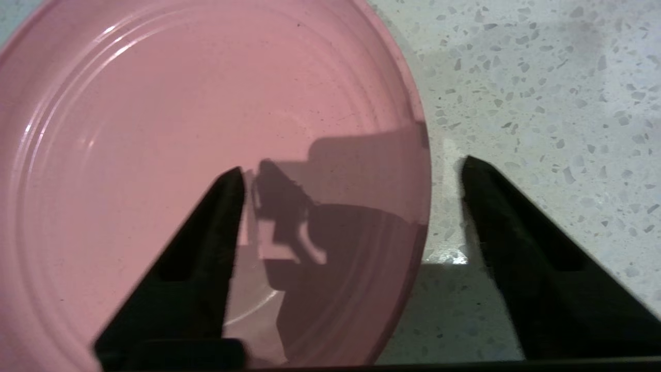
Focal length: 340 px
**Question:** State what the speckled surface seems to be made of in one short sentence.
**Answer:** It seems to be made of stone or a stone-like composite.

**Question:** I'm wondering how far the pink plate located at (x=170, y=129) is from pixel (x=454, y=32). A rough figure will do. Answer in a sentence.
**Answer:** Pixel (x=454, y=32) and the pink plate located at (x=170, y=129) sit about 13 cm from each other.

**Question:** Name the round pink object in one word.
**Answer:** Plate

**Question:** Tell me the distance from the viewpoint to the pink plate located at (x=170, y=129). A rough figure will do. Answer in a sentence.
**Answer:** The camera's distance to the pink plate located at (x=170, y=129) comes out to 16 cm.

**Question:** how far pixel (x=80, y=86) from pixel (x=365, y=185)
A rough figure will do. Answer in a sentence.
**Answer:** Between pixel (x=80, y=86) and pixel (x=365, y=185), the distance is 15 cm.

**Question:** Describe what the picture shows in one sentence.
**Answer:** A pink plate sits on a speckled white surface, with dark gripper fingers at the bottom of the view and shadows falling across the plate.

